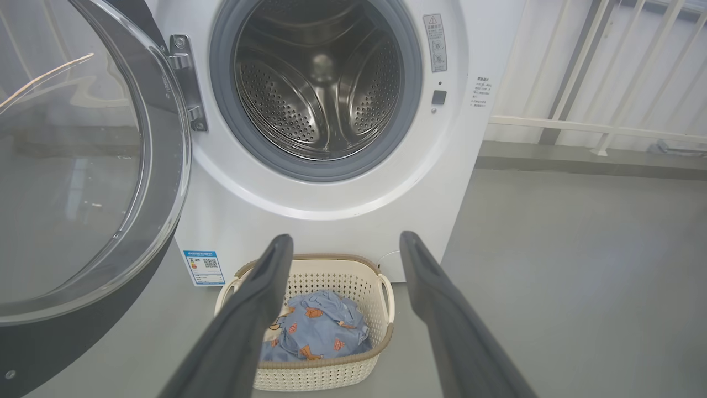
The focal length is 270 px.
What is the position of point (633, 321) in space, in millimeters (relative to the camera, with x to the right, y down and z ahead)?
(669, 305, 616)

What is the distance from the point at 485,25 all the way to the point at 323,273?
0.52 metres

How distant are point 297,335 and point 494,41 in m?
0.56

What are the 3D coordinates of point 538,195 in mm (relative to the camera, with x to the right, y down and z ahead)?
(773, 10, 1131)

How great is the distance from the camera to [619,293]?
0.69 metres

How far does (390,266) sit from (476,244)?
362 mm

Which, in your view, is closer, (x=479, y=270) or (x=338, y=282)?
(x=338, y=282)

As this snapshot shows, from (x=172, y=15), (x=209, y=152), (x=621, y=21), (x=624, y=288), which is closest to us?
(x=172, y=15)

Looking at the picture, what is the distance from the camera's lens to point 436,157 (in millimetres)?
485

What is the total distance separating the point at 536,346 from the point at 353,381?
400 millimetres

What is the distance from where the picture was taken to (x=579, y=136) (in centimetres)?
146.2

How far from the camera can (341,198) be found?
1.734 ft

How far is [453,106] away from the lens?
1.473 ft

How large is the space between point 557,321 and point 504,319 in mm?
127

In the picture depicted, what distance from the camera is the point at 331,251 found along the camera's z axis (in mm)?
574

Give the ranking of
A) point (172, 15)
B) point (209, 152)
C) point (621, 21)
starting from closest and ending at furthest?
1. point (172, 15)
2. point (209, 152)
3. point (621, 21)

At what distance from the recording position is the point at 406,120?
0.46m

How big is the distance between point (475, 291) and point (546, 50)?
118.1cm

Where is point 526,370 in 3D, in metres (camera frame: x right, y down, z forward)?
(0.327, 0.335, 0.503)

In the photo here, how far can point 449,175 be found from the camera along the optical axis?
503 mm

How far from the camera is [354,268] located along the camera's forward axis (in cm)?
56.3

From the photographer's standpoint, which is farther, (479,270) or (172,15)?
(479,270)

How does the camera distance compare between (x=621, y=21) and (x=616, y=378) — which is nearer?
(x=616, y=378)
